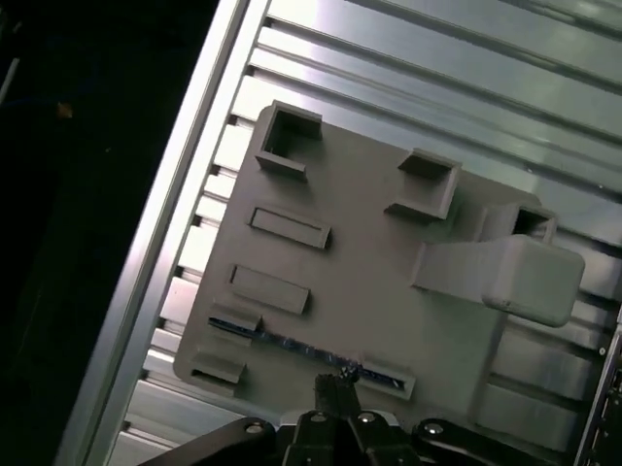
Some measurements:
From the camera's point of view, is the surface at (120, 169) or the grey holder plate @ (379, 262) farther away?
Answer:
the surface at (120, 169)
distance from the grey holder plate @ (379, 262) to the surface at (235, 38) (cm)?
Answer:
20.0 centimetres
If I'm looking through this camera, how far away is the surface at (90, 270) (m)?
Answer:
1.068 metres
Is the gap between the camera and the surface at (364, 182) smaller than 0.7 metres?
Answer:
yes
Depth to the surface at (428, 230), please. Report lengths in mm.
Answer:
277 millimetres
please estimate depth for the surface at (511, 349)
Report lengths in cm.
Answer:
28.2 centimetres
